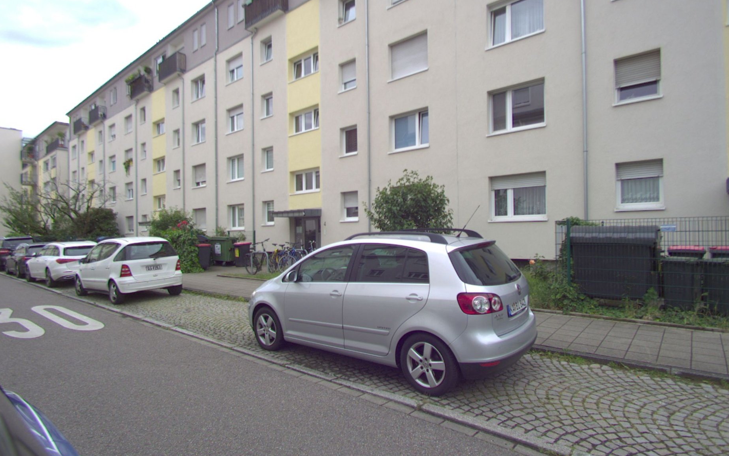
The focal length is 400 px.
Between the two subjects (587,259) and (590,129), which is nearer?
(587,259)

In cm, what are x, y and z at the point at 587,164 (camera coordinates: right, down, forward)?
(607, -169, 1096)

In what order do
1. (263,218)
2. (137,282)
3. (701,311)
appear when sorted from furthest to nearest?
(263,218) → (137,282) → (701,311)

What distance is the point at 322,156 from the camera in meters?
17.7

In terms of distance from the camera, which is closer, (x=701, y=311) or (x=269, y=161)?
(x=701, y=311)

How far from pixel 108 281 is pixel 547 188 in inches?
484

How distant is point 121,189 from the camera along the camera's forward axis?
3356cm

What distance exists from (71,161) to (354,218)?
139ft

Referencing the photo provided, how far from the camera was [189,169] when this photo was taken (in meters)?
25.7

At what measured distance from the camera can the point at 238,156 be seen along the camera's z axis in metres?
22.1

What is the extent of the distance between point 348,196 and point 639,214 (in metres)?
10.3

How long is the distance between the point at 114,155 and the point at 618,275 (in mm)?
39093

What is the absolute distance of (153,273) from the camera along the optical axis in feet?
32.1

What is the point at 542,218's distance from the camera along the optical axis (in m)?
12.0

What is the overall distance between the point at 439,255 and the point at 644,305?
14.6 ft

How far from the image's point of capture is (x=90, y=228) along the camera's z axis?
31286 mm

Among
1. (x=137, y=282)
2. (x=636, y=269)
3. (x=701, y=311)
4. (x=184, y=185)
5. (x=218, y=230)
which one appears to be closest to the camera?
(x=701, y=311)

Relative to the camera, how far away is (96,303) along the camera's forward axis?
384 inches

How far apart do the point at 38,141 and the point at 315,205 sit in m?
57.3

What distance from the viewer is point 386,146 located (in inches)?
608

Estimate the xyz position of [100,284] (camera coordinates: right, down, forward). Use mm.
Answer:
(-6744, 1397, 9914)

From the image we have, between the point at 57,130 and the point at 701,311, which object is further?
the point at 57,130

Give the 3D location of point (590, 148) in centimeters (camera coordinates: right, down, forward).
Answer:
(619, -212, 1100)
